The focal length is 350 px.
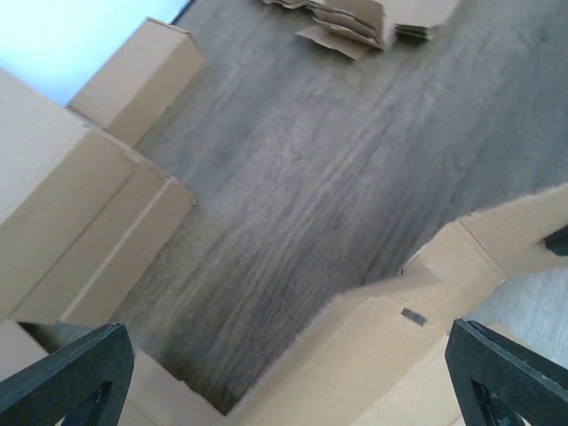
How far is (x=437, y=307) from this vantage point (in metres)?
0.207

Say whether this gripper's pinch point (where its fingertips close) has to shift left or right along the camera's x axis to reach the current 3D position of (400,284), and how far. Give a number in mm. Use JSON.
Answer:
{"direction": "right", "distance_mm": 58}

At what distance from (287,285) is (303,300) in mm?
24

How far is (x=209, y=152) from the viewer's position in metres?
0.457

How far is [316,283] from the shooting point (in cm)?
36.3

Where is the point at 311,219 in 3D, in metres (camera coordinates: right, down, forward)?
(0.027, 0.004, 0.391)

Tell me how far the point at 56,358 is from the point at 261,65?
490mm

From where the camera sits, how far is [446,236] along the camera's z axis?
0.175 meters

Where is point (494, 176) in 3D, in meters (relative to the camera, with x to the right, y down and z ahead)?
(0.218, -0.042, 0.364)

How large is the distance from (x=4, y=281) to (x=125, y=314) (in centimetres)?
15.2

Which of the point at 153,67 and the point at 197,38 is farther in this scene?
the point at 197,38

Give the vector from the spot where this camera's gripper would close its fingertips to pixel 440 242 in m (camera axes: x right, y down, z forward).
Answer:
(0.077, -0.021, 0.082)

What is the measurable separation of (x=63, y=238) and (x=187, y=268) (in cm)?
14.3

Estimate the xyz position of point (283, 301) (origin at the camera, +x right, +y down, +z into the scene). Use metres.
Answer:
(-0.004, 0.089, 0.364)

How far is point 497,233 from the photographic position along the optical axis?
0.168 m

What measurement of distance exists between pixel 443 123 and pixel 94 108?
1.455 ft

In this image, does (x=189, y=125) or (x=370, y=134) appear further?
(x=189, y=125)

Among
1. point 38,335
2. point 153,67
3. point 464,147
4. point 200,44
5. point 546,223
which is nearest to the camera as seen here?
point 546,223

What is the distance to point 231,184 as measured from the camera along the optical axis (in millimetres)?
431

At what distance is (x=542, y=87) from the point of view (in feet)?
1.276

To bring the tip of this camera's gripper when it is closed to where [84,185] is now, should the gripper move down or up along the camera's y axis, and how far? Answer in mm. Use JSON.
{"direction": "up", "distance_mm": 59}

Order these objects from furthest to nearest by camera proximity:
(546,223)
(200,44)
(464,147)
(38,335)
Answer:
(200,44)
(38,335)
(464,147)
(546,223)

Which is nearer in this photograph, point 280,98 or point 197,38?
point 280,98

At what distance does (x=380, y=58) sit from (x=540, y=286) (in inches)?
12.76

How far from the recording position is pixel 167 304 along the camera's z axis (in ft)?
1.281

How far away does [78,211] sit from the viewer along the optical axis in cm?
28.4

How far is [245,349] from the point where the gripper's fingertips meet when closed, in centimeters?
28.1
